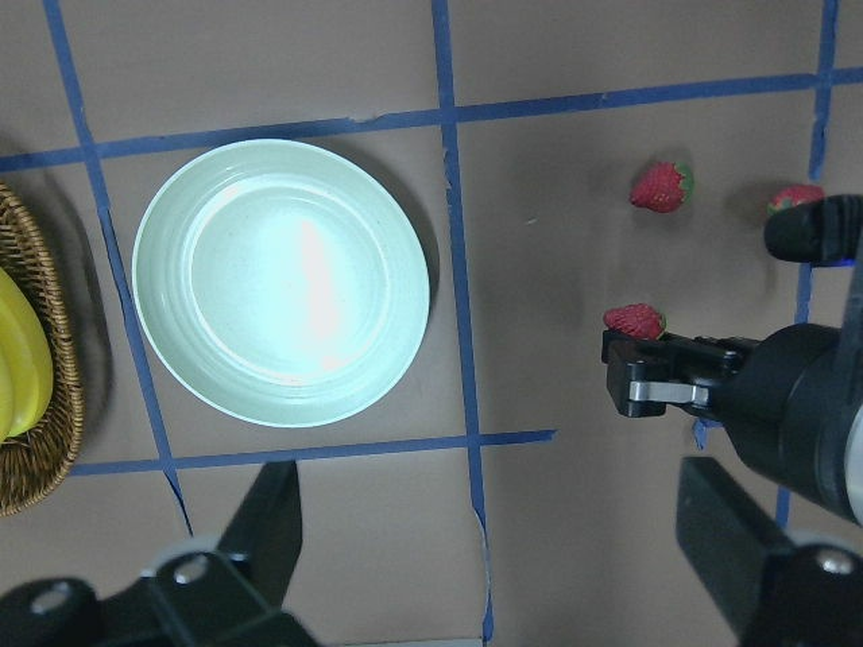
- I need to know whether the strawberry at pixel 666,185 is less than 180 mm from the hand's fingertips. (Y/N)
- N.
- I need to know whether the plate at pixel 279,275 is less than 100 mm from the hand's fingertips. (Y/N)
- N.
